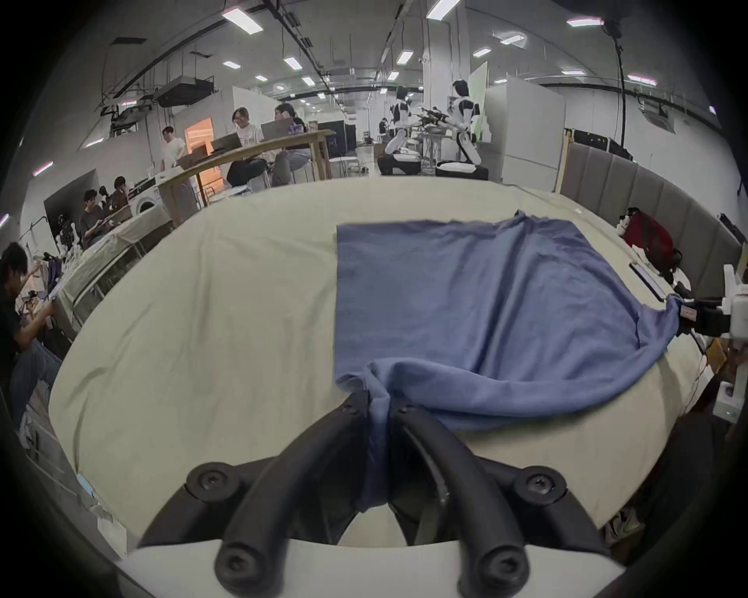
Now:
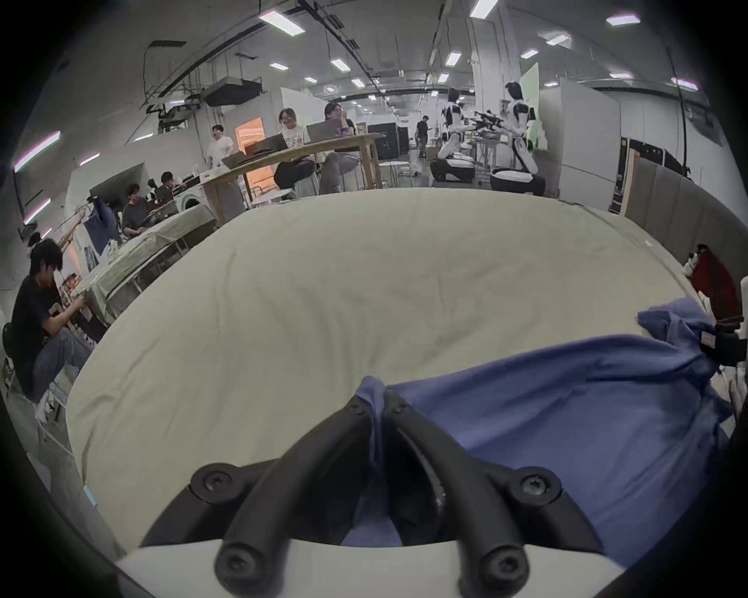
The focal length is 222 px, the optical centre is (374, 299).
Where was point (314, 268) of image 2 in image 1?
[291, 236]
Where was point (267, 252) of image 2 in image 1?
[243, 231]
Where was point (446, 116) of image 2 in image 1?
[394, 113]
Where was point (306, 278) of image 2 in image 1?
[285, 242]
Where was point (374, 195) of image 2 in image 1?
[334, 183]
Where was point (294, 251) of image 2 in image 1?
[269, 227]
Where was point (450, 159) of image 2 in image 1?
[397, 154]
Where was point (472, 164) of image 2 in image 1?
[418, 159]
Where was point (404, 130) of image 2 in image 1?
[352, 127]
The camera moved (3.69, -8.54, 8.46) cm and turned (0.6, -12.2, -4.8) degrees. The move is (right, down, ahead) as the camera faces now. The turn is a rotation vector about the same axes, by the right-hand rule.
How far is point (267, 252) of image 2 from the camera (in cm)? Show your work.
Same point in image 1: (243, 231)
Lens distortion: too large to triangulate
Estimated depth ≈ 46.8 cm
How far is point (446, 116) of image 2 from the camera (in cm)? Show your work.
Same point in image 1: (394, 113)
Lens distortion: too large to triangulate
Estimated depth ≈ 245.2 cm
